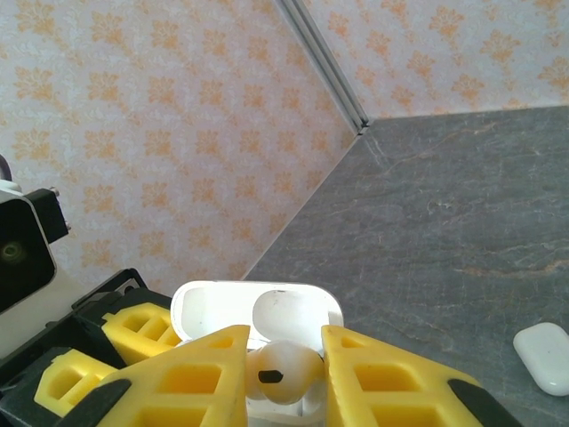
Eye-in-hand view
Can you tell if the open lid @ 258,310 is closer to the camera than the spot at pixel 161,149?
yes
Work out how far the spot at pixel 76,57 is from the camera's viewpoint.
approx. 0.549 metres
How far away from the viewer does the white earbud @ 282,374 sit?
approx. 0.083 metres
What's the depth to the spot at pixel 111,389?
approx. 0.061 metres
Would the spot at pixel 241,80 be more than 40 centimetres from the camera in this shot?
yes
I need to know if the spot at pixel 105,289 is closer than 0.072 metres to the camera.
no
